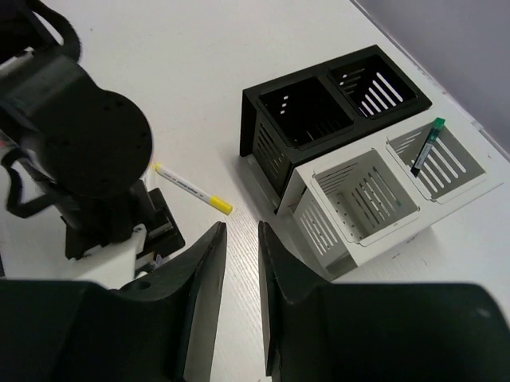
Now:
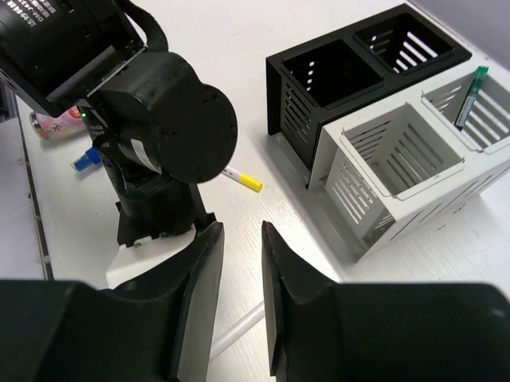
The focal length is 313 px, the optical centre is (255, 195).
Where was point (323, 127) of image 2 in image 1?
[295, 169]
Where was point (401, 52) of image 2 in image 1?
[369, 88]
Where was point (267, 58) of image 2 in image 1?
[244, 90]
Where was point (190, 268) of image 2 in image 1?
on the gripper
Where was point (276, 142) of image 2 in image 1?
[247, 165]
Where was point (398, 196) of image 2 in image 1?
[360, 243]
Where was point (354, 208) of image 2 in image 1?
[319, 241]
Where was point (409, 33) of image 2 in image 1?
[378, 73]
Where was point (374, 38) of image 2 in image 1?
[345, 76]
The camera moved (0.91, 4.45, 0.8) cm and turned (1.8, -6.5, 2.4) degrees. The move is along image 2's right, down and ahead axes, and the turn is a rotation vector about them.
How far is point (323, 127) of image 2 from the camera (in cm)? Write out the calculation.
Match in image 1: (295, 169)
Lens distortion: small
Corrected for the turn = (295, 169) rotated by (-1.8, 6.5, -2.4) degrees = (331, 176)
Disparity in y = 176 - 127 = 49 px
Pixels from centre = 176 - 195 = -19 px
Depth = (focal length · move down - pixels from centre · move ahead) / disparity = (313 · 4.45 - (-19) · 0.8) / 49 = (1392.85 - (-15.2)) / 49 = 1408.05 / 49 = 28.7 cm
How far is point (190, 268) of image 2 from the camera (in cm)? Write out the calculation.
Match in image 1: it moves with the camera, so can't triangulate
Depth by eye ≈ 9.1 cm
